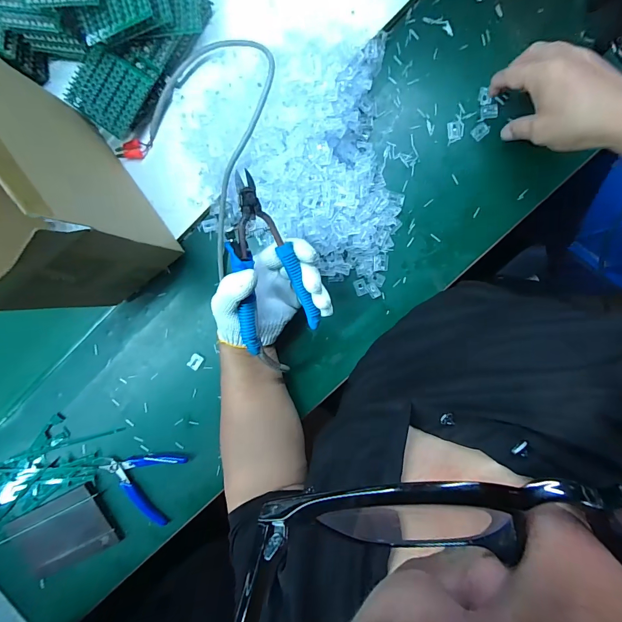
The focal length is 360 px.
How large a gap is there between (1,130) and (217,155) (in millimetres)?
200

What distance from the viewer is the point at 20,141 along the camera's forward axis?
0.32 m

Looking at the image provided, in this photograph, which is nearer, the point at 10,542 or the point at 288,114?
the point at 288,114

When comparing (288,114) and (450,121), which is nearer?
(288,114)

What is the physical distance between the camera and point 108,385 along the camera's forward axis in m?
0.52

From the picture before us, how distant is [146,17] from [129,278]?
29.8 cm

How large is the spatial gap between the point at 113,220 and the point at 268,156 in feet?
0.60

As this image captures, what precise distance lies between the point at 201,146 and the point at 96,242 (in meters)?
0.19

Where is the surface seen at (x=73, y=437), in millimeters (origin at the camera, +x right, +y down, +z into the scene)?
(-343, 184, 536)

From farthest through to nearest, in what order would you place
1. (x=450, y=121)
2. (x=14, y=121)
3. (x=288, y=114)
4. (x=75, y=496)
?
(x=75, y=496)
(x=450, y=121)
(x=288, y=114)
(x=14, y=121)

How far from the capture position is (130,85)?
45.9 cm

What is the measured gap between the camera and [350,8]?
44.5 cm

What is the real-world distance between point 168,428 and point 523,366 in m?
0.46

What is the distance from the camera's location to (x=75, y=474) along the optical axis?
1.730ft

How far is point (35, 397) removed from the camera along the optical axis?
52.1cm

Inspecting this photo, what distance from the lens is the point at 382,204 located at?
1.516 ft

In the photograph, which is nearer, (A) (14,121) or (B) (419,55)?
(A) (14,121)

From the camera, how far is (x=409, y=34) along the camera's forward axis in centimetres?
45.5

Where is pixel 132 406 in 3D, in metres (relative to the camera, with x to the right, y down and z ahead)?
(-0.252, 0.135, 0.521)

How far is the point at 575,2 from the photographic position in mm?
424

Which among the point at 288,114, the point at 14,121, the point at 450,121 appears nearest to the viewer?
the point at 14,121

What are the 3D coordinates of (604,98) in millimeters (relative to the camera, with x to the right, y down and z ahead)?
(272, -197, 319)
